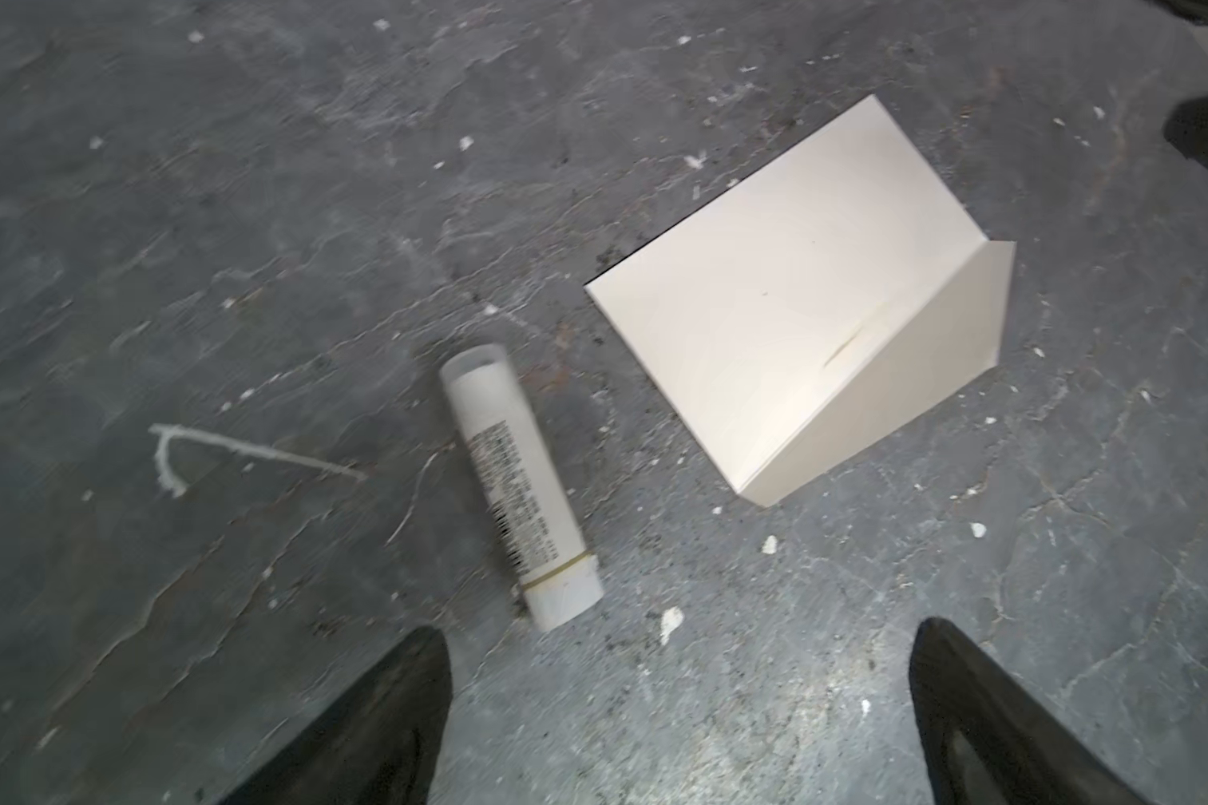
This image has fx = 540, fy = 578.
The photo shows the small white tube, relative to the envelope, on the left.
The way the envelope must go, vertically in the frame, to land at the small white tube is down.
